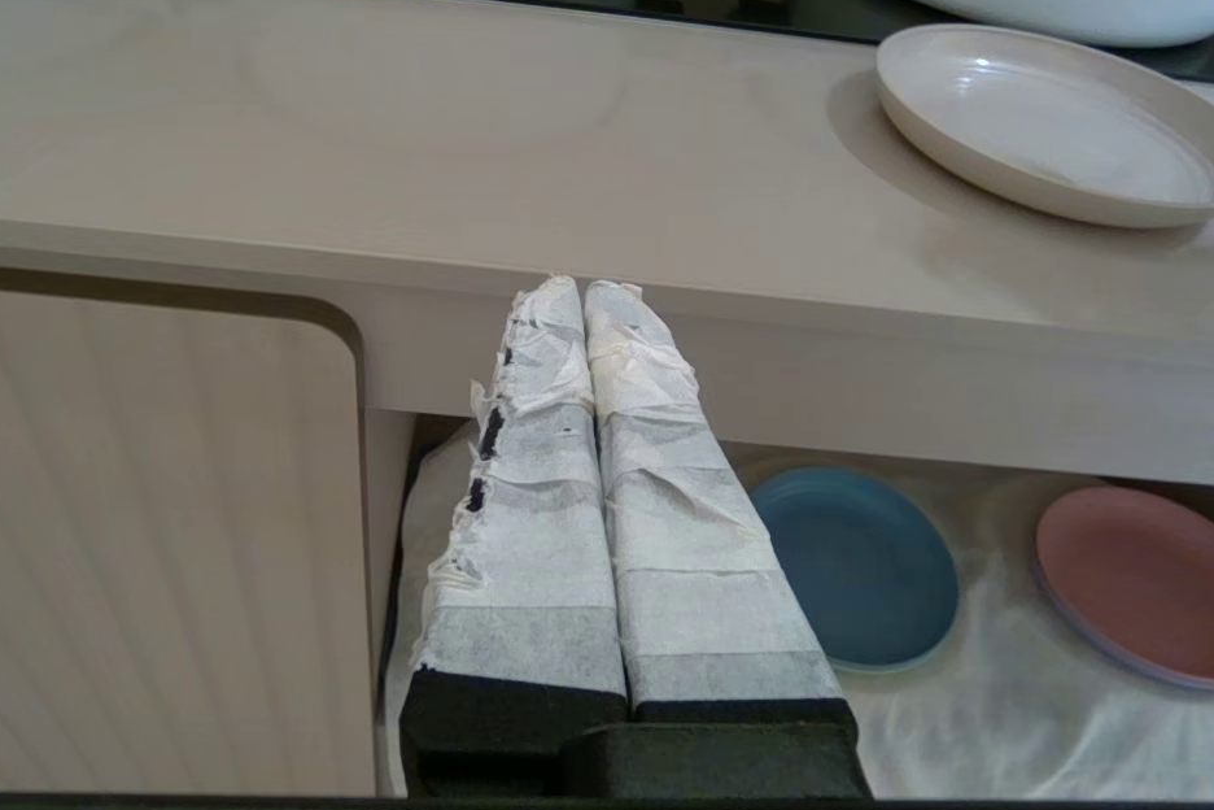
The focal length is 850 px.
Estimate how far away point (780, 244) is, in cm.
37.8
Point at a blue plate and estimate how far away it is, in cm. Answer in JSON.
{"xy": [854, 564], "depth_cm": 77.3}
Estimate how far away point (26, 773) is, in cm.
72.1
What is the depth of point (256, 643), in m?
0.546
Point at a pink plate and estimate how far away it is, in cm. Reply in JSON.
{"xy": [1166, 583], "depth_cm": 76.9}
